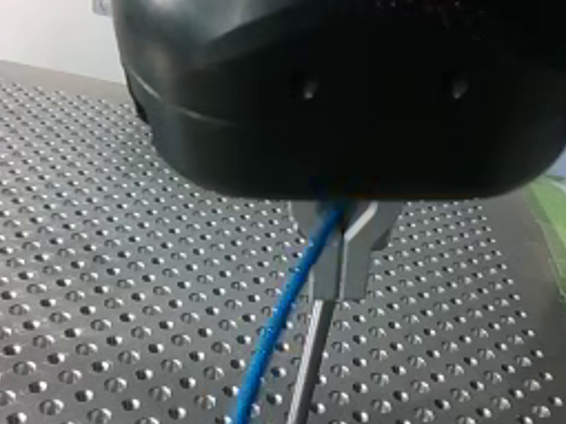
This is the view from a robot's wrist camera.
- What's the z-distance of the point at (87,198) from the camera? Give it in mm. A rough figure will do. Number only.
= 451
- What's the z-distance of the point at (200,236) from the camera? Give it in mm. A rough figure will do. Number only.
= 432
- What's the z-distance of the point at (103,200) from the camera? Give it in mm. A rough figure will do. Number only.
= 452
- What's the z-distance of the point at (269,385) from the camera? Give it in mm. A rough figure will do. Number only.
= 310
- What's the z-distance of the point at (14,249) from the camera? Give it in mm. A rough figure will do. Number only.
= 379
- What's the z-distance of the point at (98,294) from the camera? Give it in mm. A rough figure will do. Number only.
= 354
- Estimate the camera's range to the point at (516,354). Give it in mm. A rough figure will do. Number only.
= 367
